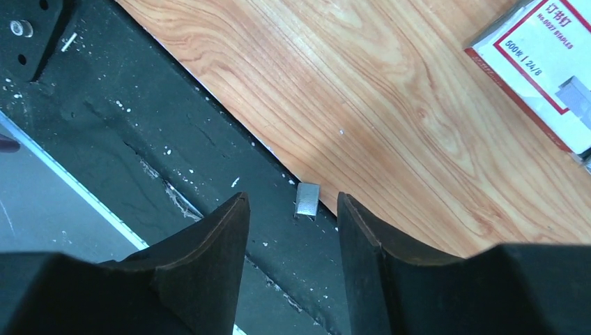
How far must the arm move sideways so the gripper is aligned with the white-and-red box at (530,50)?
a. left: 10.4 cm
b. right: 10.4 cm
b.
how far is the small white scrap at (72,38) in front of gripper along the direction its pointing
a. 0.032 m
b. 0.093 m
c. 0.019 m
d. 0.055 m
b.
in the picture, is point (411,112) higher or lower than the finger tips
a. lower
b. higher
b.
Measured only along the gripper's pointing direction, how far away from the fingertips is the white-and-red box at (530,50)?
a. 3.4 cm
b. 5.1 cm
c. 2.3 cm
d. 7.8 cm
a.
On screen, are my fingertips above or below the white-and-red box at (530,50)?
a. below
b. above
a.
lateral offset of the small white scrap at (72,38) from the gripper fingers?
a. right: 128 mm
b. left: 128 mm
b.
